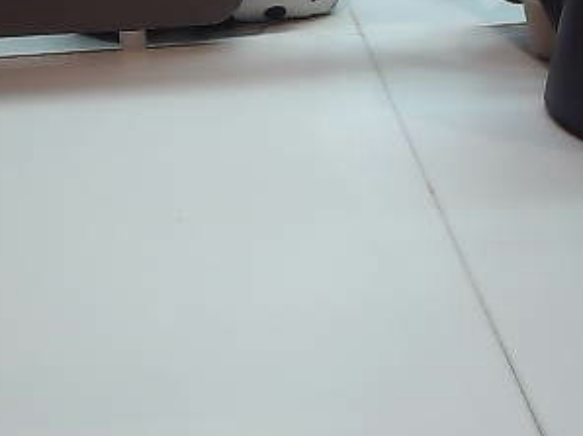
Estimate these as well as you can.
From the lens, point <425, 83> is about 66.9 cm away.
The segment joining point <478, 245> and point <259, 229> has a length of 11.4 cm.
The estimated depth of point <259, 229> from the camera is 48.5 cm.
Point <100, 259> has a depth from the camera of 46.3 cm.
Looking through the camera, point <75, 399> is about 36.8 cm away.
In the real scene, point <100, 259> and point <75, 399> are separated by 10.9 cm, point to point.
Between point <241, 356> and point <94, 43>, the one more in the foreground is point <241, 356>.
